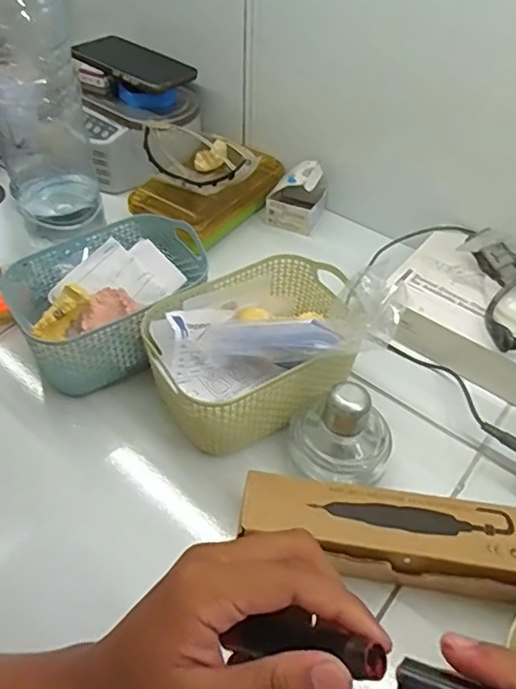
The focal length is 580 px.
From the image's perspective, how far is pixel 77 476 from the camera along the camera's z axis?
54.0cm

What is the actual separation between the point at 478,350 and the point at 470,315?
34mm

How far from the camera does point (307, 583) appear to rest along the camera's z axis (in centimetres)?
25.6

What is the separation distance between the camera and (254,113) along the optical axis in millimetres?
689

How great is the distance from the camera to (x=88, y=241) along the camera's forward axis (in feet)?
1.756

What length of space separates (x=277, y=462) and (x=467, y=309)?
216mm

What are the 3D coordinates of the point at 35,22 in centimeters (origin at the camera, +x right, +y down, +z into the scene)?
(-18.7, -27.0, 45.2)

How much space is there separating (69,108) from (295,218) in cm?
26.7

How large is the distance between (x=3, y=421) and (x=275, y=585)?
0.360 metres

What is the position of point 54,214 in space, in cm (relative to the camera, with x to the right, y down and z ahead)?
(-21.6, -13.8, 59.2)

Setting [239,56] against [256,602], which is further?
[239,56]

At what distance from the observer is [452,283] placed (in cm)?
54.9

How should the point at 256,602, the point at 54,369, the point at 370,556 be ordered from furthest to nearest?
the point at 54,369 > the point at 370,556 > the point at 256,602

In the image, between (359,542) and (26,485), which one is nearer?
(359,542)

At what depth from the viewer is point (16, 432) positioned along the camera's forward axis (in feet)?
1.735

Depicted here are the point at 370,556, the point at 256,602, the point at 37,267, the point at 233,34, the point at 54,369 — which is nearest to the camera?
the point at 256,602

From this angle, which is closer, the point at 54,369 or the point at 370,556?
the point at 370,556

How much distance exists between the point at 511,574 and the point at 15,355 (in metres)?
0.448

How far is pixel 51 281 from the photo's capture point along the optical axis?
531 millimetres

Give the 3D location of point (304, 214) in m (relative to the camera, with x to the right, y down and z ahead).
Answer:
(0.051, -0.145, 0.639)

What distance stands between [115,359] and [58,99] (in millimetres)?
241

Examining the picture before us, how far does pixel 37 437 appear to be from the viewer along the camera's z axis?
533 mm

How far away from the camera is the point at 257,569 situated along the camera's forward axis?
0.260m
